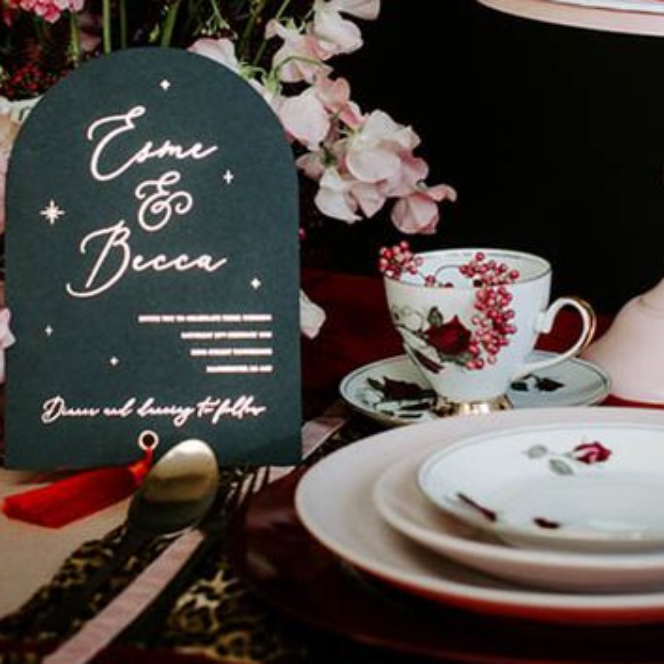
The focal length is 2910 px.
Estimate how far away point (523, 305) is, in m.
1.470
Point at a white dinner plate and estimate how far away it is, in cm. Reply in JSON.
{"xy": [469, 589], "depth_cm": 120.9}
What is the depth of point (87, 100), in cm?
147.0
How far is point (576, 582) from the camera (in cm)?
122.8
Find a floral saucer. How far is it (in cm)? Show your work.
Position in the image: (416, 397)
Edges: (339, 394), (608, 382)
Size in the image = √((608 - 339)² + (394 - 382)²) = 269 px
Physical size ≈ 14.3 cm
Depth = focal length · physical size / size in the image = 2910 · 14.3 / 269 = 154.7 cm
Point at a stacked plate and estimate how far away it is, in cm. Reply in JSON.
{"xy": [600, 516], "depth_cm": 130.0}
